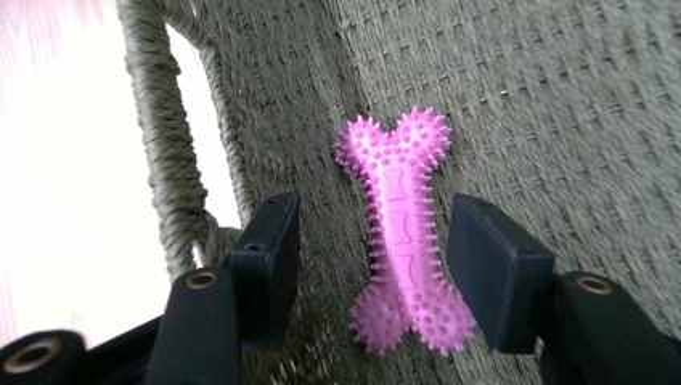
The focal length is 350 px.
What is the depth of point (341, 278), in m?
0.192
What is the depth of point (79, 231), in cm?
24.2
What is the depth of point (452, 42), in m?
0.194
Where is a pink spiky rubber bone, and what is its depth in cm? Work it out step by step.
Location: (410, 300)
Endpoints: (388, 132), (413, 329)
Apparent size = sqrt((413 - 388)^2 + (329 - 132)^2) = 199 px
True size: about 9.3 cm
Distance from the camera = focal length * true size / apparent size = 350 * 9.3 / 199 = 16.4 cm
